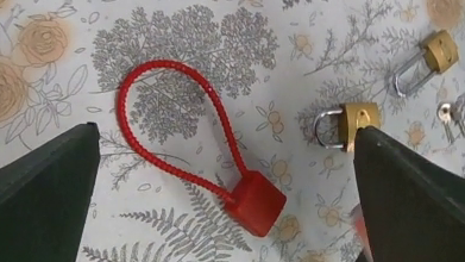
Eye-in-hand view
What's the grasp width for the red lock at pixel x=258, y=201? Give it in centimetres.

About 3.6 centimetres.

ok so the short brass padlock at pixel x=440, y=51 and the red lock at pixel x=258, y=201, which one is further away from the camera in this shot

The short brass padlock.

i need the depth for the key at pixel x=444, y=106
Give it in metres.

About 0.442 metres.

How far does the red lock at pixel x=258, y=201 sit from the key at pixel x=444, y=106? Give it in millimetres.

About 203 millimetres.

